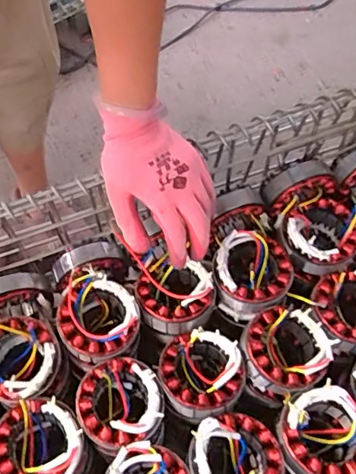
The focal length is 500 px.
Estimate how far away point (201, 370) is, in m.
0.496
